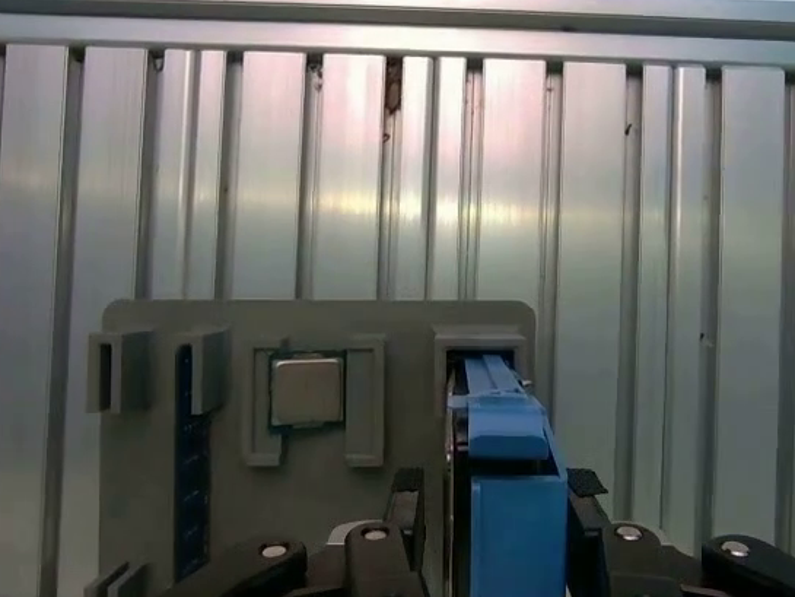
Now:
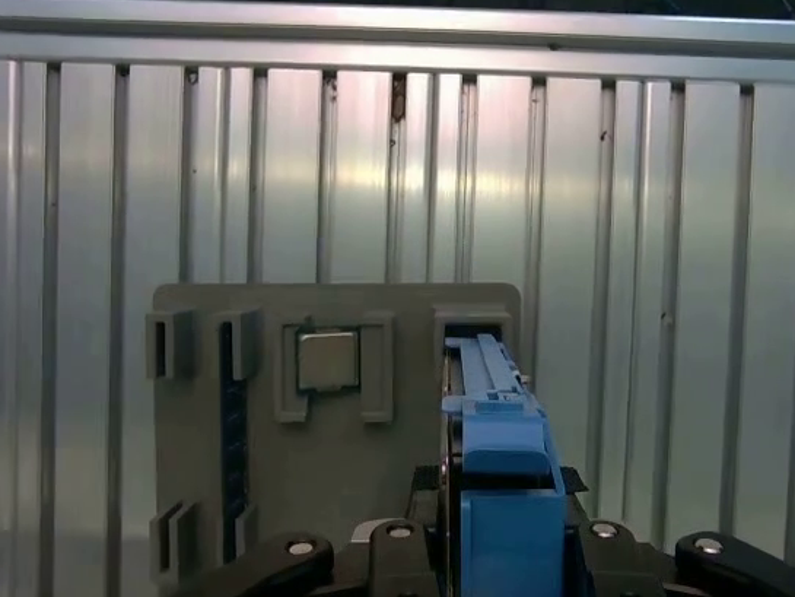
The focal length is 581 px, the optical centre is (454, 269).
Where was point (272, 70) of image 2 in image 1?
[248, 54]
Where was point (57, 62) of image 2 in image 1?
[2, 44]
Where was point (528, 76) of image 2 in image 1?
[542, 61]
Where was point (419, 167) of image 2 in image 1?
[416, 167]
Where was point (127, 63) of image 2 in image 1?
[82, 45]
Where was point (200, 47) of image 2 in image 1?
[167, 28]
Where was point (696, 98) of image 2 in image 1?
[735, 86]
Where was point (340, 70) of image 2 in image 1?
[327, 54]
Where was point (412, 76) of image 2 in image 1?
[408, 60]
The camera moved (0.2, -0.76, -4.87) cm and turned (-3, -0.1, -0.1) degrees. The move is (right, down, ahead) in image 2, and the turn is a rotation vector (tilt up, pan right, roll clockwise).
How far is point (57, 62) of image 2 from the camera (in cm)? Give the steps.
Match in image 1: (2, 44)
Lens distortion: small
Corrected for the turn = (2, 44) rotated by (3, 0.1, 0.1) degrees = (-6, 8)
Disparity in x = -6 - 57 = -63 px
Pixels from centre = -6 - 454 = -460 px
Depth = (focal length * move right - pixels from centre * move ahead) / disparity = (581 * 0.2 - (-460) * (-4.87)) / (-63) = (116.2 - 2240.2) / (-63) = -2124 / (-63) = 33.7 cm
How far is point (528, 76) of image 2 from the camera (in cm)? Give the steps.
Match in image 1: (542, 61)
Lens distortion: small
Corrected for the turn = (542, 61) rotated by (3, 0.1, 0.1) degrees = (545, 26)
Disparity in y = 26 - 76 = -50 px
Pixels from centre = 26 - 269 = -243 px
Depth = (focal length * move down - pixels from centre * move ahead) / disparity = (581 * (-0.76) - (-243) * (-4.87)) / (-50) = (-441.56 - 1183.41) / (-50) = -1624.97 / (-50) = 32.5 cm
